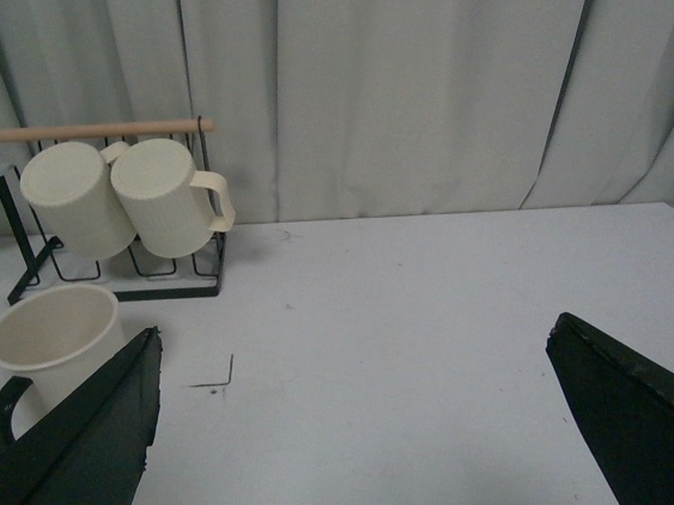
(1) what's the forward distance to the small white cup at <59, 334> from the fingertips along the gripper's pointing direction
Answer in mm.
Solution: 232mm.
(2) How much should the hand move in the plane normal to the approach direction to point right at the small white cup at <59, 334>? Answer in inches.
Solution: Left 8.5in, then down 8.7in.
